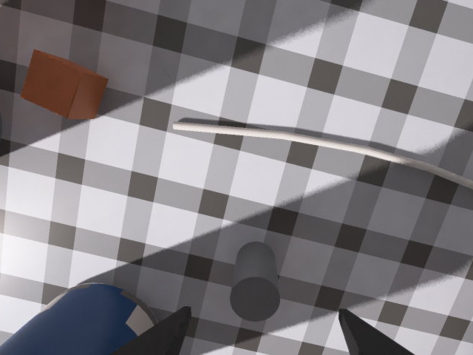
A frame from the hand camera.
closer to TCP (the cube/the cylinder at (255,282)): cylinder
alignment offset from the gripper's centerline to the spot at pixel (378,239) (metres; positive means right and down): 0.07, -0.01
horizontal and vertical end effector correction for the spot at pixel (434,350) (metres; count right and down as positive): 0.11, 0.07
